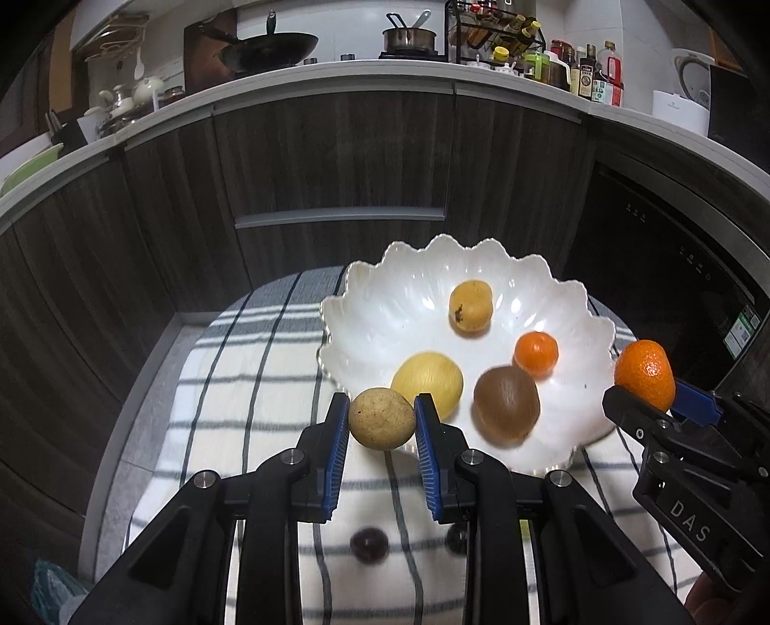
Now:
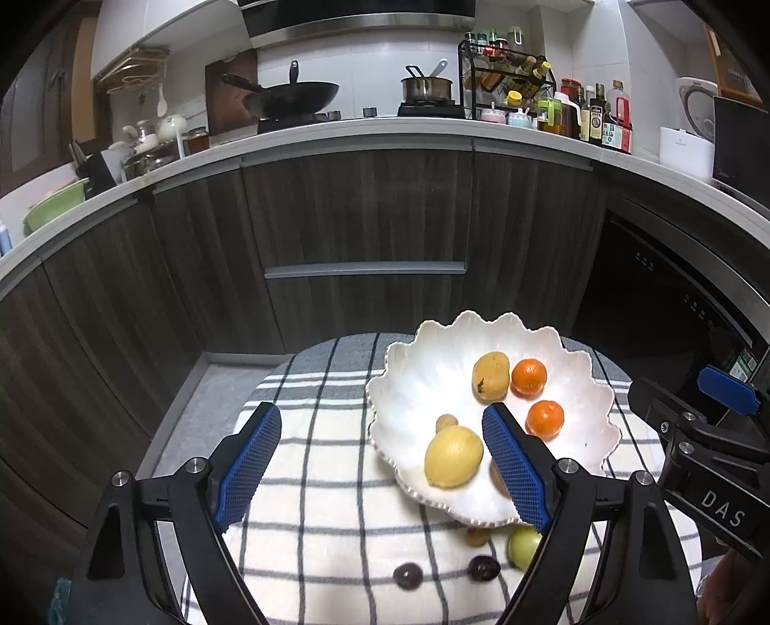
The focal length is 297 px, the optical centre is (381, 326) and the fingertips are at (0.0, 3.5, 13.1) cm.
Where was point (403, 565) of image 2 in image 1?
[363, 530]
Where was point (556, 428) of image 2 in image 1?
[549, 363]
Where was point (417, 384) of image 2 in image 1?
[383, 308]
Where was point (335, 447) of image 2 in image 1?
[287, 383]
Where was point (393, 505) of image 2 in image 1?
[353, 453]
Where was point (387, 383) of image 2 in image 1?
[345, 304]
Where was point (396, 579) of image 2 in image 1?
[354, 548]
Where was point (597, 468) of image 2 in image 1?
[598, 412]
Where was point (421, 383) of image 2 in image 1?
[387, 307]
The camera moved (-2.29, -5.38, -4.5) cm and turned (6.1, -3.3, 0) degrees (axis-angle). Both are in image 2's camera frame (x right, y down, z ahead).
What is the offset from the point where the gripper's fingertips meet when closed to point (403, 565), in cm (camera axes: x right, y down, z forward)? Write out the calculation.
In image 1: (363, 530)
Lens distortion: too large to triangulate
Estimated depth ≈ 19.3 cm
Right of the camera ≈ 1.9 cm
Down from the camera ≈ 20.5 cm
Offset = (right, down, depth) − fingertips = (1.9, 20.5, 19.3) − (0.0, 3.5, 13.1) = (1.9, 17.0, 6.2) cm
Between the fingers? no
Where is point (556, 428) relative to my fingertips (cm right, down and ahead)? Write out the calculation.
In image 1: (549, 363)
Lens distortion: too large to triangulate
Estimated depth ≈ 27.9 cm
Right of the camera ≈ 19.7 cm
Down from the camera ≈ 11.5 cm
Offset = (right, down, depth) − fingertips = (19.7, 11.5, 27.9) − (0.0, 3.5, 13.1) = (19.7, 8.0, 14.8) cm
Between the fingers? no
